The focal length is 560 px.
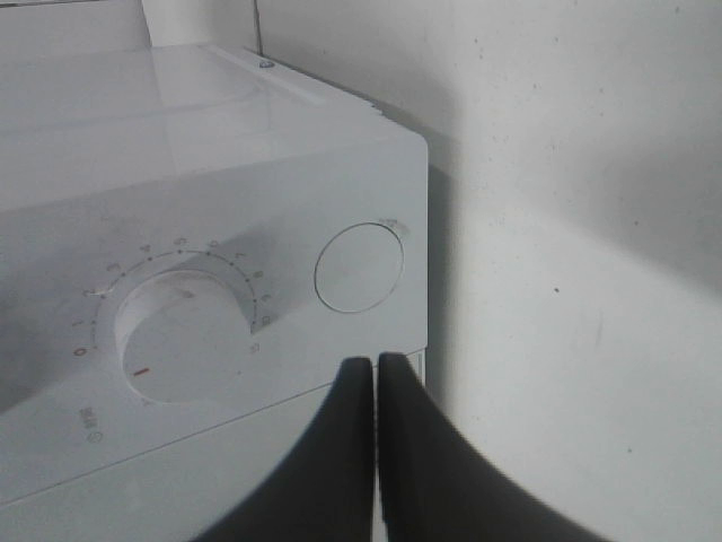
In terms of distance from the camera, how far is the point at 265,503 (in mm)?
66

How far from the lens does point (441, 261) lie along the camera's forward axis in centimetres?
22.0

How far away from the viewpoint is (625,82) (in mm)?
131

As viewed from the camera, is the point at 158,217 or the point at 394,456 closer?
the point at 394,456

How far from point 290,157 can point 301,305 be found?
5.0 cm

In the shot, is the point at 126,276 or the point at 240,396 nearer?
the point at 126,276

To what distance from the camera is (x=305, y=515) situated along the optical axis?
0.064 m

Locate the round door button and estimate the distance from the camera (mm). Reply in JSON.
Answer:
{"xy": [359, 268], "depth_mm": 193}

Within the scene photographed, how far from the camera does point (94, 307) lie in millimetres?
160

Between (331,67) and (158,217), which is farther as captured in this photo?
(331,67)

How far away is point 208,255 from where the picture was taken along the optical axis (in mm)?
168

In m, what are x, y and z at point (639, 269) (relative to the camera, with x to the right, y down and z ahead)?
(0.066, 0.004, 0.135)

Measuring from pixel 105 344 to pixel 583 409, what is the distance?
0.138m

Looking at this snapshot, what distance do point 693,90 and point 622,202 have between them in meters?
0.030

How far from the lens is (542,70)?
15.6cm

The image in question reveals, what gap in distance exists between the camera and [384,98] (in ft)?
0.801

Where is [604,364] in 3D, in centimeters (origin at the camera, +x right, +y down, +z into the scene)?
(6.4, 3.0, 15.0)

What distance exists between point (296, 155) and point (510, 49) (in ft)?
0.232
